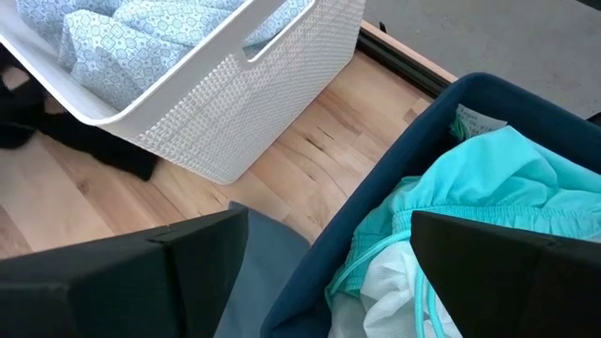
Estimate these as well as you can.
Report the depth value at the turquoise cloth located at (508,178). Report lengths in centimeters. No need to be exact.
24 cm
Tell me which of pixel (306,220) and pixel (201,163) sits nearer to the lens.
Pixel (201,163)
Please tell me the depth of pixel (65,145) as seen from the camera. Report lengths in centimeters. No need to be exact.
44 cm
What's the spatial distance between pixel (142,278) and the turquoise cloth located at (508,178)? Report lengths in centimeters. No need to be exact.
26 cm
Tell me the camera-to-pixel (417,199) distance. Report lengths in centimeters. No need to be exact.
24 cm
